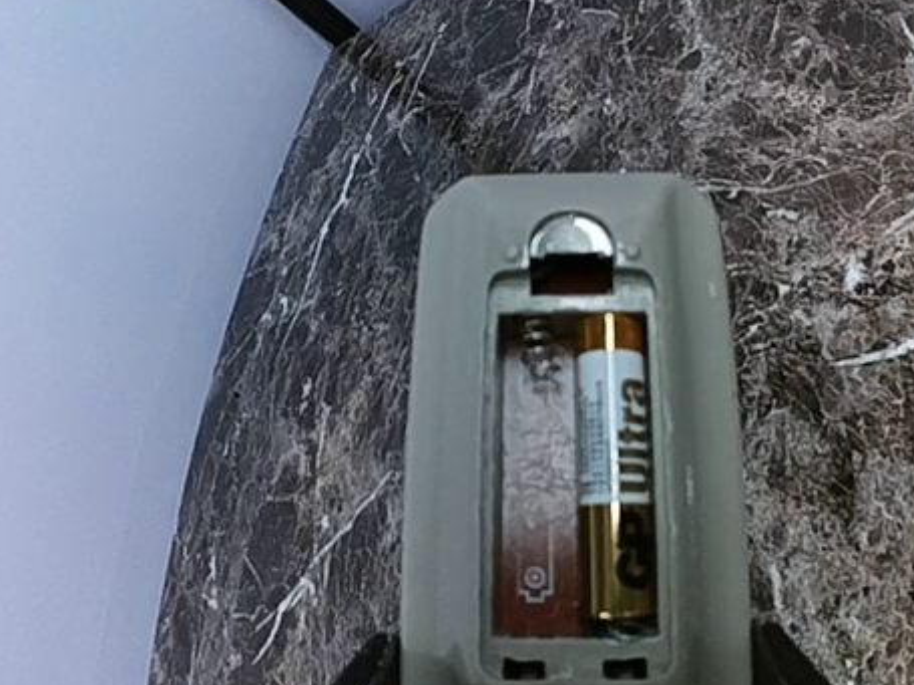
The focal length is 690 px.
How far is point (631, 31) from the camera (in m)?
0.422
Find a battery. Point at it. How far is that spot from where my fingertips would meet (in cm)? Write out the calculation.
Where the fingertips would meet: pixel (578, 662), depth ≈ 9.2 cm
Battery: pixel (615, 481), depth ≈ 8.9 cm
Ahead = object depth − fingertip depth = 8.9 − 9.2 = -0.3 cm
Right of the fingertips ≈ 0.5 cm
Down from the fingertips ≈ -3.0 cm
Total distance = √(ahead² + right² + down²) = √((-0.3)² + 0.5² + (-3.0)²) = 3.1 cm
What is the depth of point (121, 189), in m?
0.554
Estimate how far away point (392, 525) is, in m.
0.352
